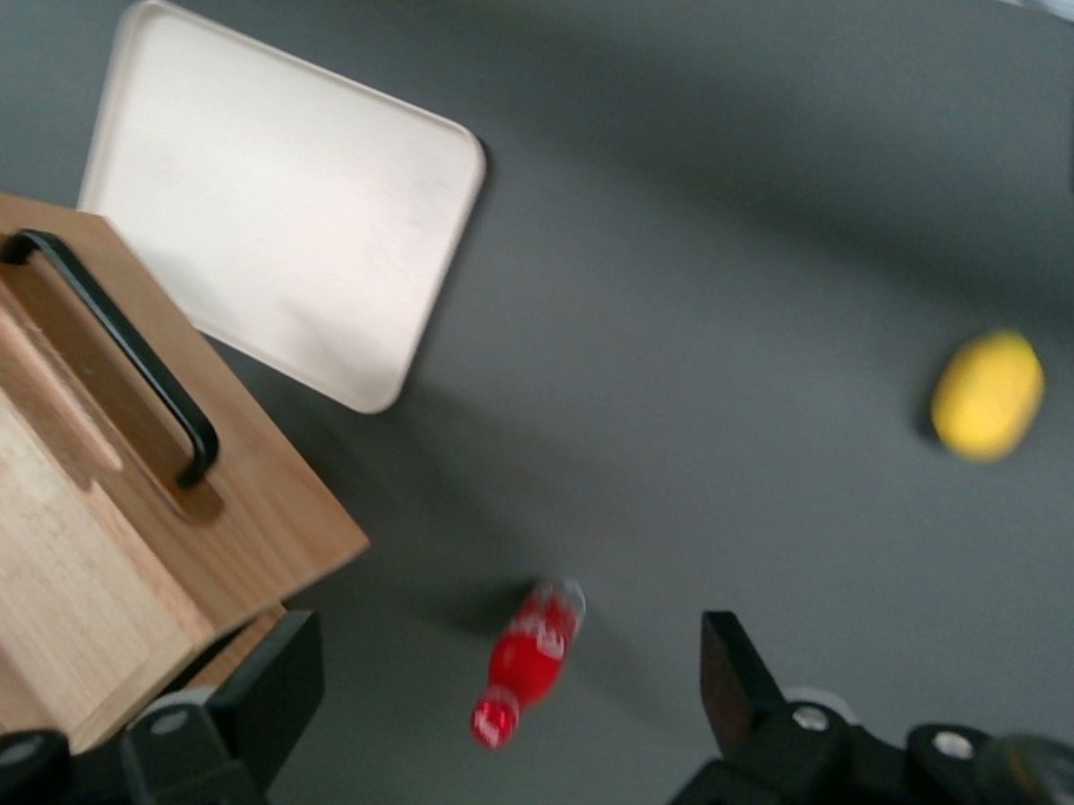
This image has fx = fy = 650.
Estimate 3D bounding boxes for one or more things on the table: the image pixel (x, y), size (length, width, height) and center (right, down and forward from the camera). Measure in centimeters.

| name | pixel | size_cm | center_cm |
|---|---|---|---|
| yellow lemon | [987, 398] | [9.2, 6.3, 4.1] | [32.9, -0.6, 46.6] |
| red soda bottle | [527, 659] | [5.1, 3.9, 18.3] | [-0.1, 19.0, 49.9] |

